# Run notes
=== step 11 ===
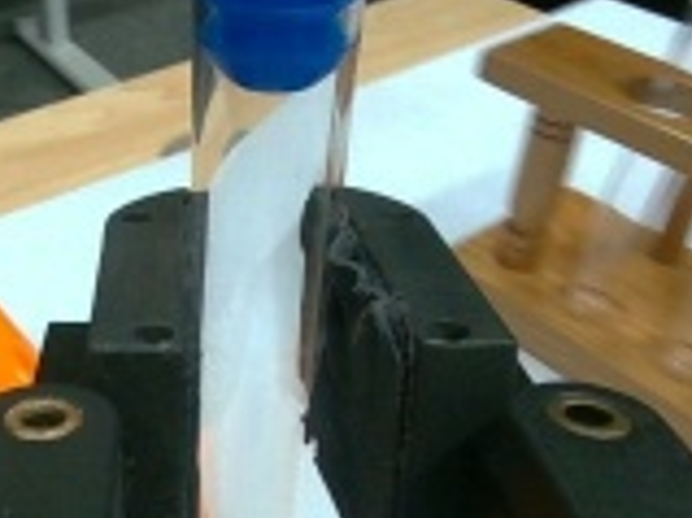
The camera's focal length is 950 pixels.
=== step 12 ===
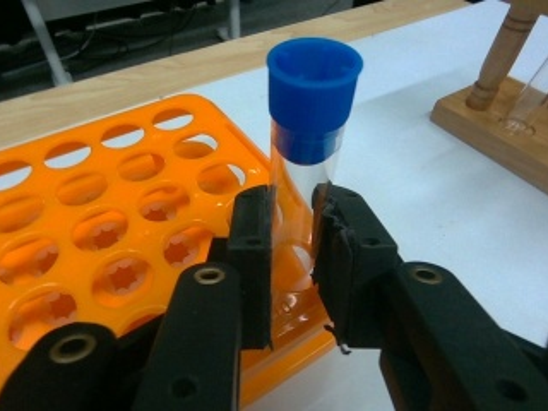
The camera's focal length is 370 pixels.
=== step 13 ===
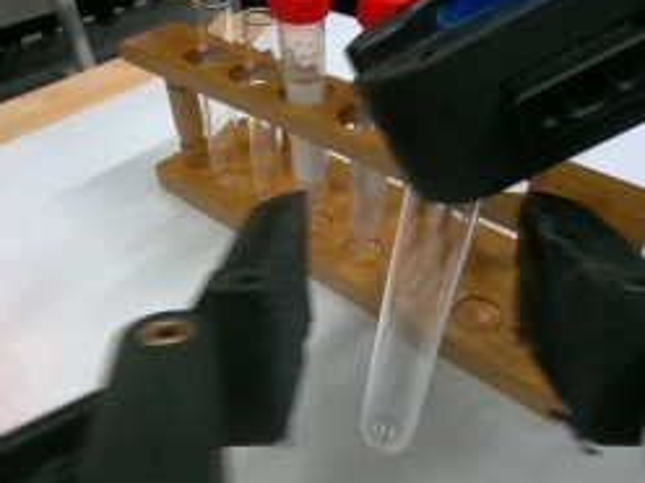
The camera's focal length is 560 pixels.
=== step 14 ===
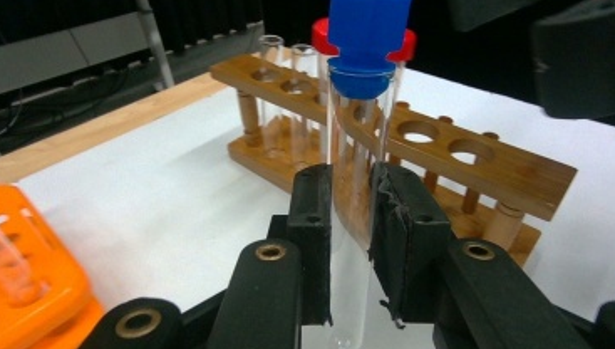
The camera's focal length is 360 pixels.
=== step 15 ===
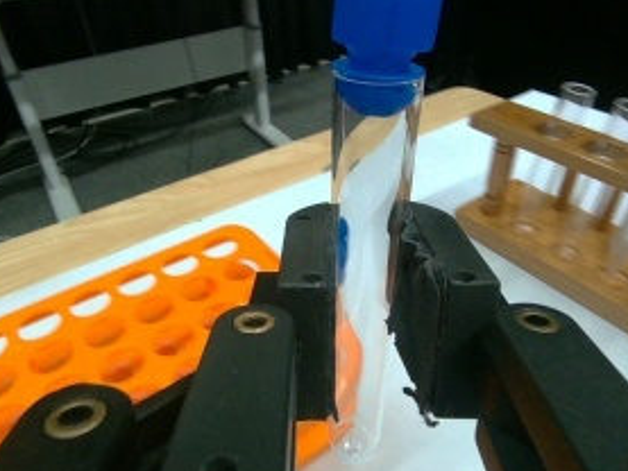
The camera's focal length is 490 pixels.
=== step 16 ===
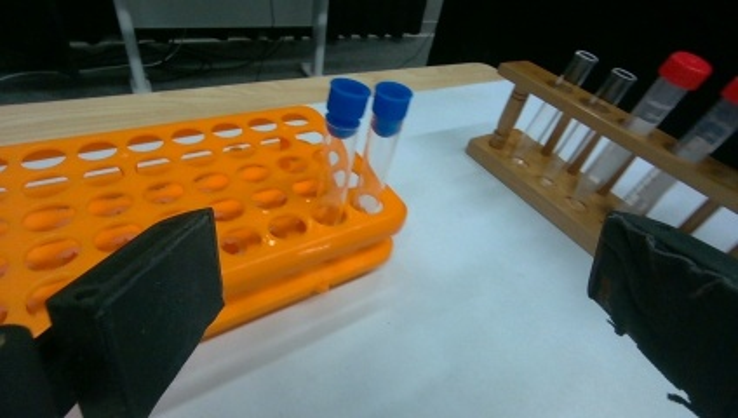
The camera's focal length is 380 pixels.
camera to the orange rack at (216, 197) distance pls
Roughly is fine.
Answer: The camera is 19 centimeters from the orange rack at (216, 197).
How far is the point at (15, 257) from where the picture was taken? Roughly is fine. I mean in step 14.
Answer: I'd say 16 centimeters.
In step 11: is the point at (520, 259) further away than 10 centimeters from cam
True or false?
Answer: true
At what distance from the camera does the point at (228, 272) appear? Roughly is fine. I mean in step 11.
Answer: It's about 8 centimeters away.
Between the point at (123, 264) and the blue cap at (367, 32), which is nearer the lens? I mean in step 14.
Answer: The blue cap at (367, 32) is closer to the camera.
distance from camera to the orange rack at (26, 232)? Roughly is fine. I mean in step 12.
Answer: Looks like 12 centimeters.
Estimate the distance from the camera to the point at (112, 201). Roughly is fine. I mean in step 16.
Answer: 17 centimeters.
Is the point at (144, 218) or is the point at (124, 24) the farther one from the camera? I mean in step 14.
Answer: Farther: the point at (124, 24)
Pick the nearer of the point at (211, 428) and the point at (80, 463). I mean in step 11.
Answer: Looks like the point at (80, 463).
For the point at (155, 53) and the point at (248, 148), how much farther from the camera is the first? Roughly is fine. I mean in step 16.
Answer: 148 centimeters more distance.
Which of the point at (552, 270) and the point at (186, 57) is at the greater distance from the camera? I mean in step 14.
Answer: It would be the point at (186, 57).
